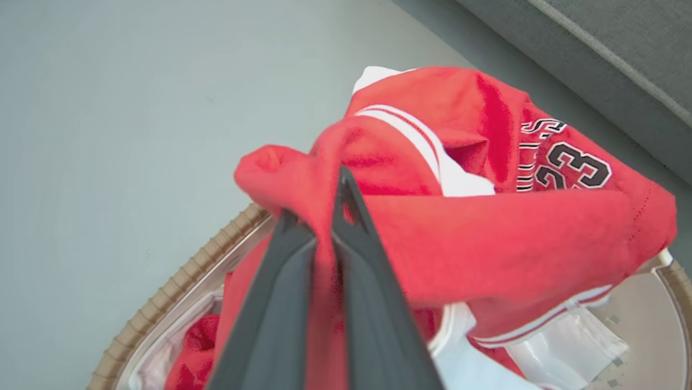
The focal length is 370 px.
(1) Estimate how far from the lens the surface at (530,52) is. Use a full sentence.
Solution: The surface at (530,52) has a depth from the camera of 34.2 centimetres.
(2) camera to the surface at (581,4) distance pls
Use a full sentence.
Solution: From the look of it, the surface at (581,4) is 28.0 centimetres from the camera.
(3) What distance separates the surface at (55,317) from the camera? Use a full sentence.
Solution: Seen from the camera, the surface at (55,317) lies at a depth of 25.8 centimetres.
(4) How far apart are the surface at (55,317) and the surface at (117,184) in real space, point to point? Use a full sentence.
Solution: Going straight from the surface at (55,317) to the surface at (117,184) covers 10.5 centimetres.
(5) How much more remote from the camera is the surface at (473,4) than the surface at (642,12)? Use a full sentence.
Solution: The depth gap between the surface at (642,12) and the farther surface at (473,4) is 8.5 centimetres.
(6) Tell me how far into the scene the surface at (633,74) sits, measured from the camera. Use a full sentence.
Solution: The surface at (633,74) sits 28.8 centimetres from the camera.
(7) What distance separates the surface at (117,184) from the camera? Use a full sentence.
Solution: In this image, the depth of the surface at (117,184) is roughly 29.4 centimetres.
